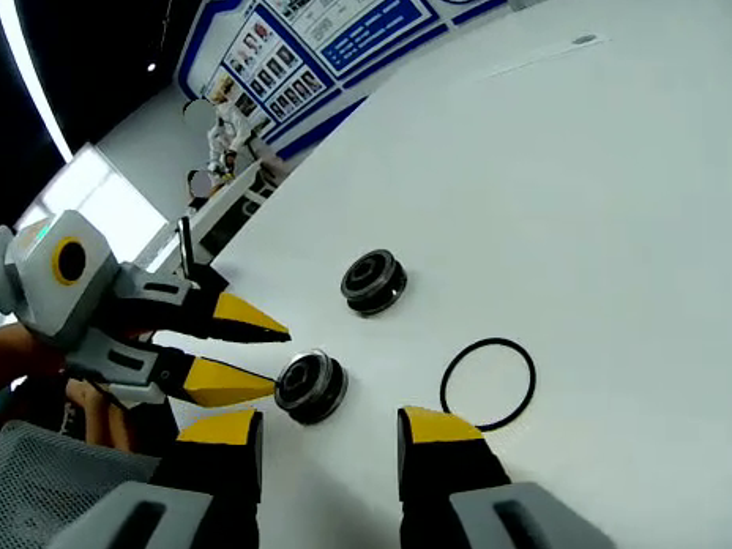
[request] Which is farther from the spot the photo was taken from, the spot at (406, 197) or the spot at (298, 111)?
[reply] spot at (298, 111)
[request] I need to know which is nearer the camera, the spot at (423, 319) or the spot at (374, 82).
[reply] spot at (423, 319)
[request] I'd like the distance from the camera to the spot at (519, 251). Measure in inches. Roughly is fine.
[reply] 7
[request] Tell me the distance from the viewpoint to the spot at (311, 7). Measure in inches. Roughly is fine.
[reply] 79
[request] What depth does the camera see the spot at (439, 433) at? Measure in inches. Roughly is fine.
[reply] 4
